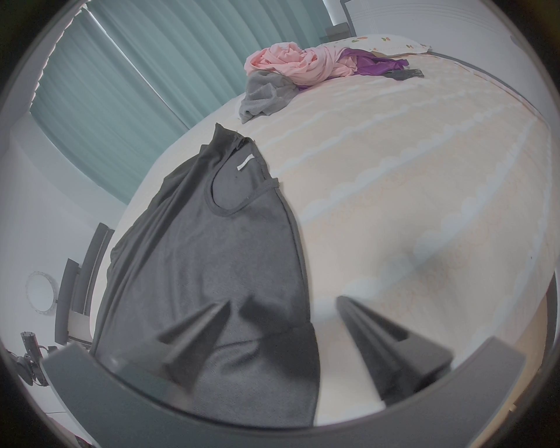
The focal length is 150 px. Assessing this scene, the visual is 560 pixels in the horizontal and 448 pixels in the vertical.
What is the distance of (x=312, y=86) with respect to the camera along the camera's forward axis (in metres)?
0.326

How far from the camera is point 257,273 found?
11.8 centimetres

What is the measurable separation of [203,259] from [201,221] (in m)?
0.058

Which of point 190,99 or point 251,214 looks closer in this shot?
point 251,214

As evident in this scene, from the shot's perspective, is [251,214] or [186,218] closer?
[251,214]

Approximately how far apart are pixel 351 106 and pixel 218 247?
28.7cm

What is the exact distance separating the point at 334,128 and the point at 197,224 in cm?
22.7

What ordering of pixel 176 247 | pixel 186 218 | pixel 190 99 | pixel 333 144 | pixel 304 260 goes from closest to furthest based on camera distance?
1. pixel 304 260
2. pixel 333 144
3. pixel 176 247
4. pixel 186 218
5. pixel 190 99

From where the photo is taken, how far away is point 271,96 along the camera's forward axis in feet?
0.960

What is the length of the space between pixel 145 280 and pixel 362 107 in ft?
1.438

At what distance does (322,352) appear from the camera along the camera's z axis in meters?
0.075

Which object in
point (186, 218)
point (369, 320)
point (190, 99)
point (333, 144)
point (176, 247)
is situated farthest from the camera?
point (190, 99)

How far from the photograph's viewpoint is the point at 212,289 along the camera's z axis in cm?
12.7

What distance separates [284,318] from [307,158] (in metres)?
0.162

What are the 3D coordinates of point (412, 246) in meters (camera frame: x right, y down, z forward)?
(0.090, 0.015, 0.081)

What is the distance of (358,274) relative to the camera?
9.0cm

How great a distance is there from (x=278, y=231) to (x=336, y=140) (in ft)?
0.439

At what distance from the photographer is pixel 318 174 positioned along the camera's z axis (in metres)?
0.148

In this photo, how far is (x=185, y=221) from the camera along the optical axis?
0.205m

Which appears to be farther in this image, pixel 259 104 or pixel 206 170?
pixel 259 104

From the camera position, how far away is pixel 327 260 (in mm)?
105

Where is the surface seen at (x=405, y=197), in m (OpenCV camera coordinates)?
(0.100, -0.021, 0.098)

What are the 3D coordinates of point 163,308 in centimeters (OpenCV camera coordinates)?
(-13.9, 10.1, 13.6)
